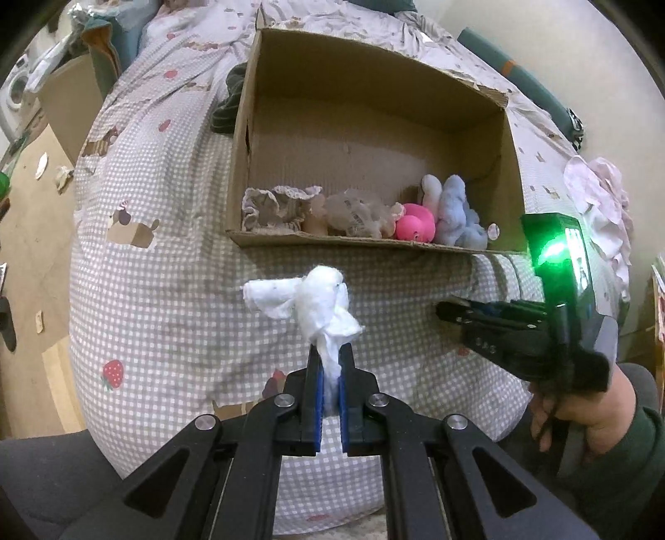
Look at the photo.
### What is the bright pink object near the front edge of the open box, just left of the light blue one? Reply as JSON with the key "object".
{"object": "small pink soft toy"}

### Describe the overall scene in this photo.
A black two-jawed gripper holds a white soft item above a bed-like surface covered with a checked, strawberry-print fabric. Behind it is an open cardboard box with several soft items lined up along its near side. On the right, a person's hand grips a black handheld device with a glowing green light.

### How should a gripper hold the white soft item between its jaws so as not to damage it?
Gently, with a light squeeze

### What distance separates the grey frilly cloth at (274, 208) from the camera, in millimetres? A rough figure will do. Spell it out.
One hundred ninety-seven millimetres.

### Is the point at (548, 323) less than 40 millimetres from the camera? Return a boolean.
False

